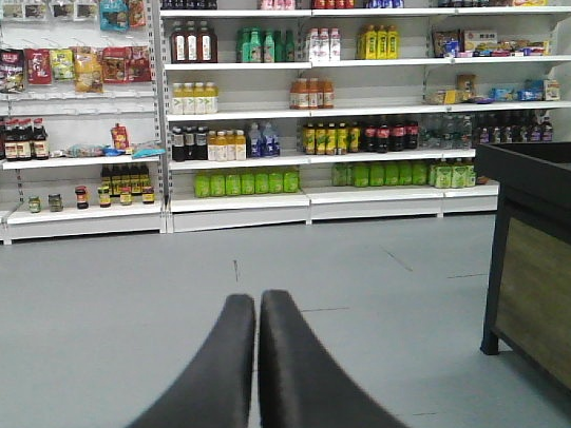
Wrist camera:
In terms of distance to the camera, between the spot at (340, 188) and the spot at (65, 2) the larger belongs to the spot at (340, 188).
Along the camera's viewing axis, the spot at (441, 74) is three hundred sixty centimetres out.
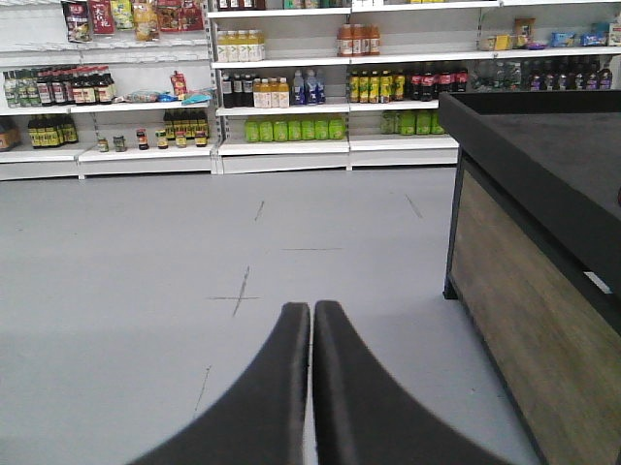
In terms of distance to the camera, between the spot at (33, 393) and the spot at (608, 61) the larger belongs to the spot at (608, 61).
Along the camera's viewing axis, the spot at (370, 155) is three hundred eighteen centimetres out.
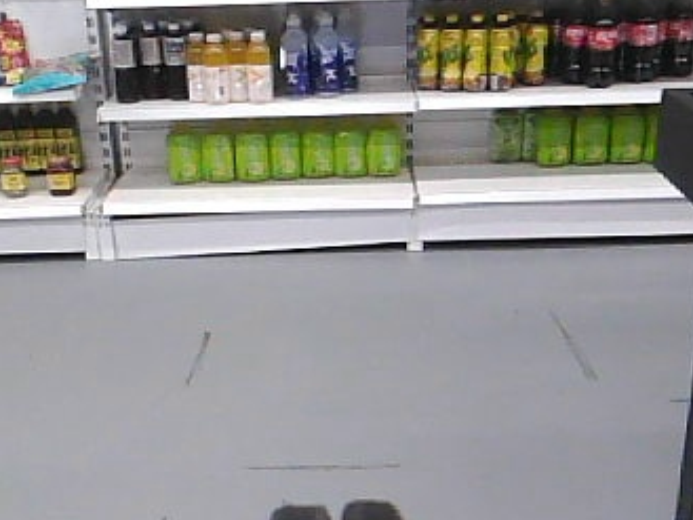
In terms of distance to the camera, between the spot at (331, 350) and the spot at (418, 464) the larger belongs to the spot at (331, 350).
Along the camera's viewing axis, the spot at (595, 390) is two hundred fourteen centimetres out.
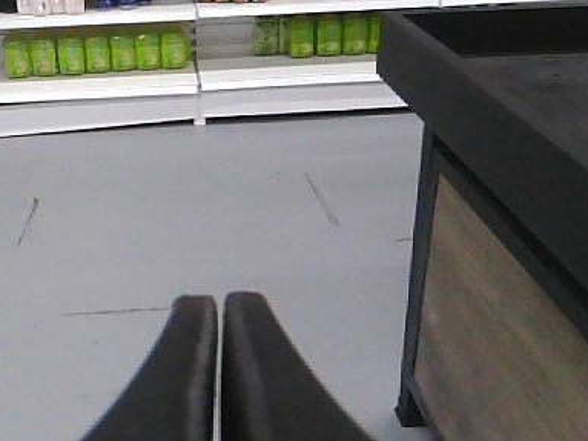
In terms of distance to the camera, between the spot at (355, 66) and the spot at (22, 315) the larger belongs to the spot at (355, 66).
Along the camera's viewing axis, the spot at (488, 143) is eighty-four centimetres out.
